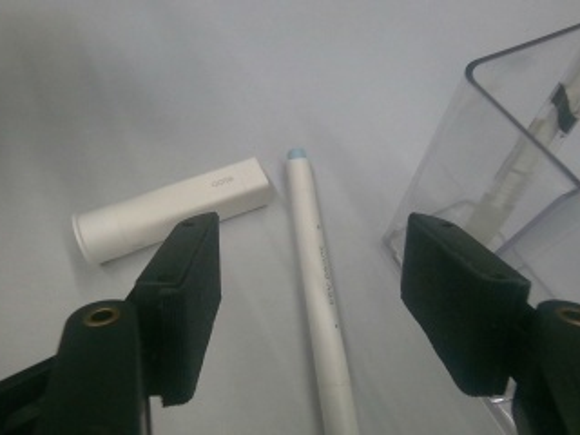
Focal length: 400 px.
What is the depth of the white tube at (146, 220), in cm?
17.9
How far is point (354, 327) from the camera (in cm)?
17.4
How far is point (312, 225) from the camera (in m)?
0.187
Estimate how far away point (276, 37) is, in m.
0.275
